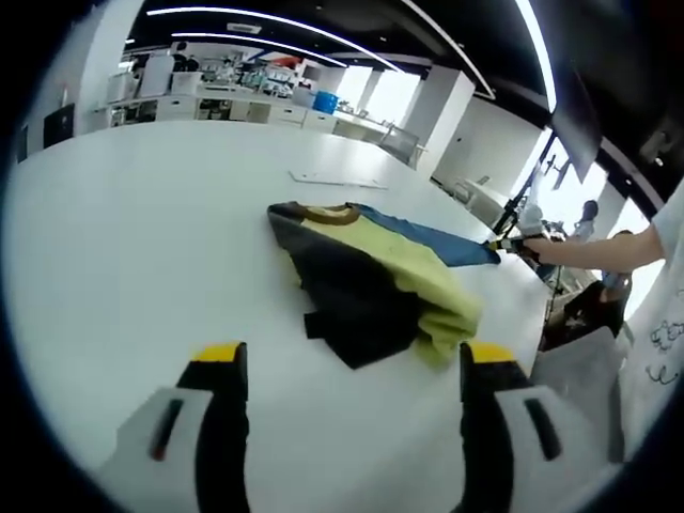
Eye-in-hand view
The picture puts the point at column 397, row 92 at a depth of 490.3cm.
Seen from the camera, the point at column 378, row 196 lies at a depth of 57.2cm.
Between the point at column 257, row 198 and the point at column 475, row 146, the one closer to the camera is the point at column 257, row 198.
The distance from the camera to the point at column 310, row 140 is 81.0cm.
